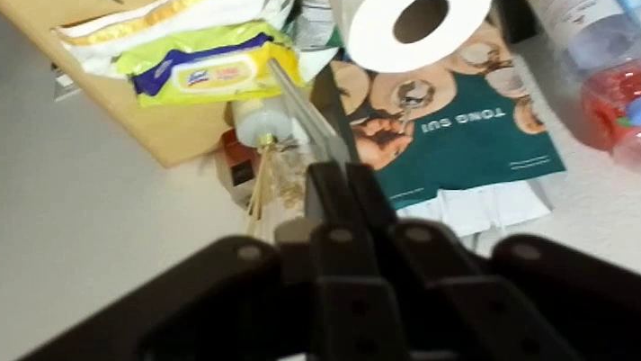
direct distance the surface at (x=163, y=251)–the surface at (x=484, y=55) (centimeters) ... 53
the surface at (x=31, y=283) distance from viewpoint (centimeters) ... 103
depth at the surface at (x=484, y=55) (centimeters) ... 83
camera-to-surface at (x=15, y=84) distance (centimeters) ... 126
